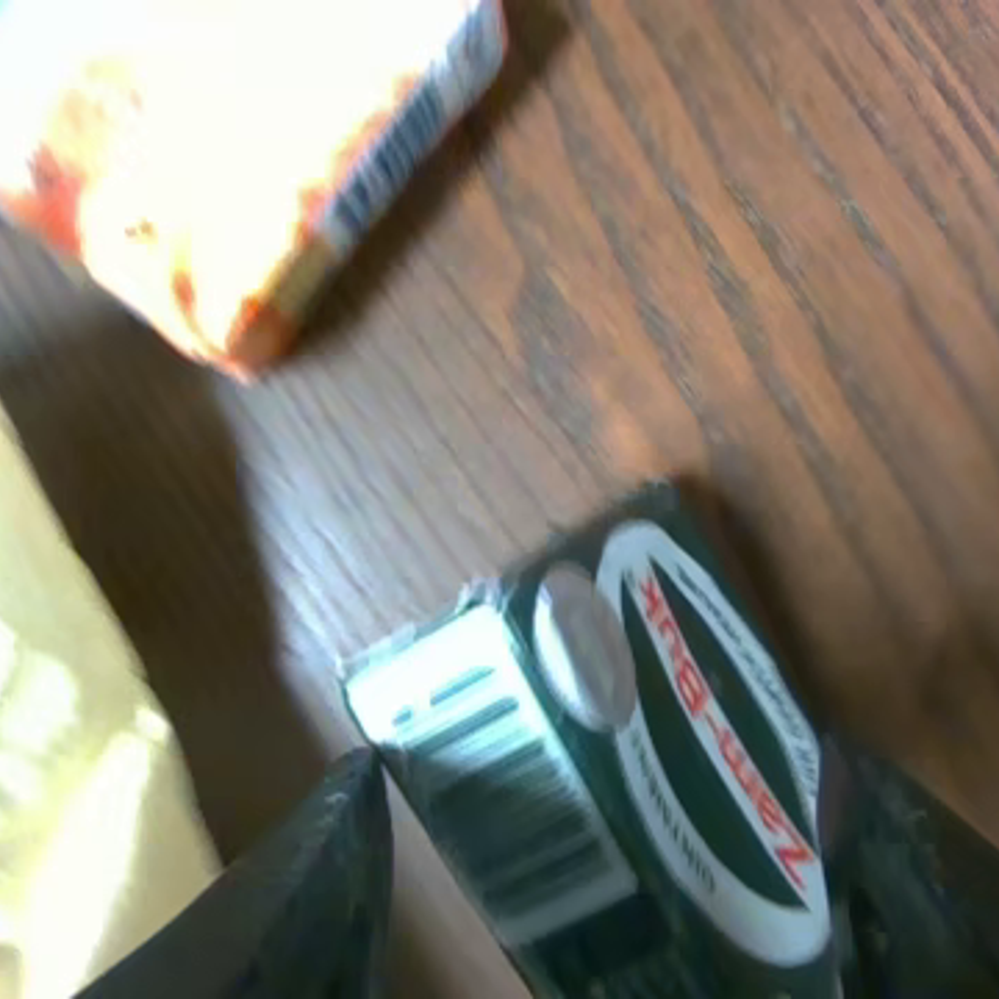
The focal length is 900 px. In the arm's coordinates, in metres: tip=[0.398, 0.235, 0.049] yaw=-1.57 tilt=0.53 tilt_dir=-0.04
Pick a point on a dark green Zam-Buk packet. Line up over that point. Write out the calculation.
Dark green Zam-Buk packet: pixel (581, 720)
Spot straight below the gripper: (581, 826)
Gap right in the image: about -0.001 m
Gap up in the image: about 0.013 m
Image right, in the arm's axes = (cos(yaw), sin(yaw)) = (cos(-1.57), sin(-1.57)) = (0.001, -1.000)
Image up, in the arm's axes = (-sin(yaw), cos(yaw)) = (1.000, 0.001)
Move = gap right * image right + gap up * image up = -0.001 * (0.001, -1.000) + 0.013 * (1.000, 0.001) = (0.013, 0.001) m
Goal = tip + move = (0.398, 0.235) + (0.013, 0.001) = (0.411, 0.236) m
Distance to move = sqrt(0.013^2 + 0.001^2) = 0.013 m
Already lined up (within 0.02 m)? 0.013 < 0.02, so yes
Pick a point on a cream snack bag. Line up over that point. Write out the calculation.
Cream snack bag: pixel (192, 134)
Spot straight below the gripper: (581, 826)
Gap right in the image: about -0.055 m
Gap up in the image: about 0.087 m
Image right, in the arm's axes = (cos(yaw), sin(yaw)) = (cos(-1.57), sin(-1.57)) = (0.001, -1.000)
Image up, in the arm's axes = (-sin(yaw), cos(yaw)) = (1.000, 0.001)
Move = gap right * image right + gap up * image up = -0.055 * (0.001, -1.000) + 0.087 * (1.000, 0.001) = (0.087, 0.055) m
Goal = tip + move = (0.398, 0.235) + (0.087, 0.055) = (0.485, 0.290) m
Distance to move = sqrt(0.087^2 + 0.055^2) = 0.103 m
Already lined up (within 0.02 m)? 0.103 >= 0.02, so no
